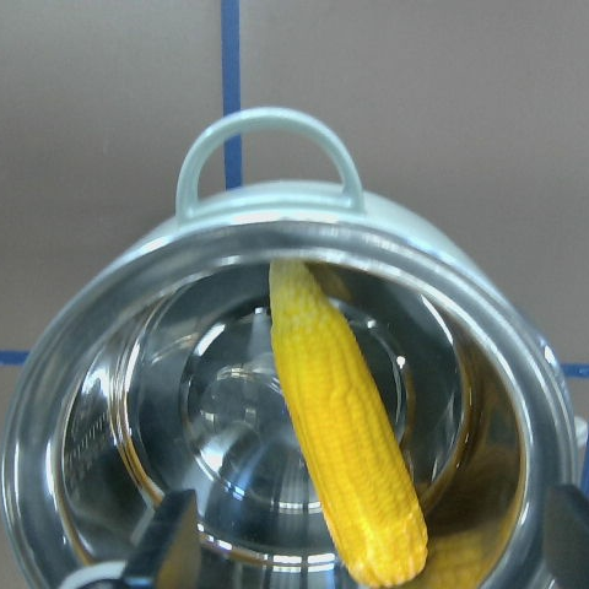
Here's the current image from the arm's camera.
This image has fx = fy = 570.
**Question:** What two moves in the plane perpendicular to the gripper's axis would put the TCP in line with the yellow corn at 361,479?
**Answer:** right 0.3 in, down 1.7 in

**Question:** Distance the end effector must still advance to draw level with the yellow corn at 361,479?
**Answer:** 4.5 in

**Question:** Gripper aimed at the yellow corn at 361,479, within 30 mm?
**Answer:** nope

